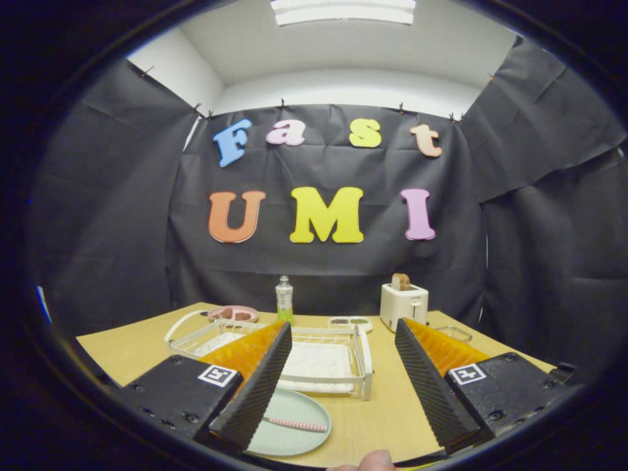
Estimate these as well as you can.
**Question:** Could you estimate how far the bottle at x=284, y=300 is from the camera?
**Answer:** Approximately 27.1 inches

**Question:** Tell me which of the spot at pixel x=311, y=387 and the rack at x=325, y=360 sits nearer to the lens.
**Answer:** The spot at pixel x=311, y=387

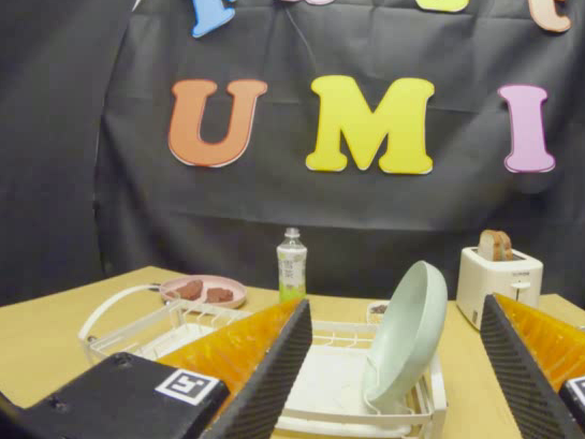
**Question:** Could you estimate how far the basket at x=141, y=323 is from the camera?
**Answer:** Approximately 17.4 inches

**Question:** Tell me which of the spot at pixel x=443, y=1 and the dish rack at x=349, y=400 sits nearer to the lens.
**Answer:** The dish rack at x=349, y=400

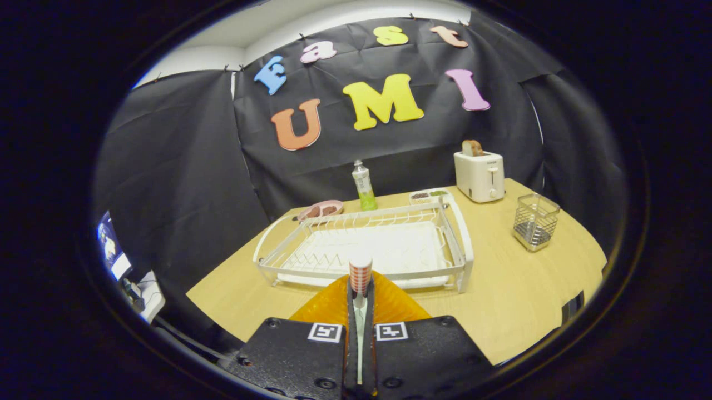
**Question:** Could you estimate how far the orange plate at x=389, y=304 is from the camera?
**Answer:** Approximately 3.6 inches

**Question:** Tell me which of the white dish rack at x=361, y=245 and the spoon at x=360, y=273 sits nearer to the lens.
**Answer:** The spoon

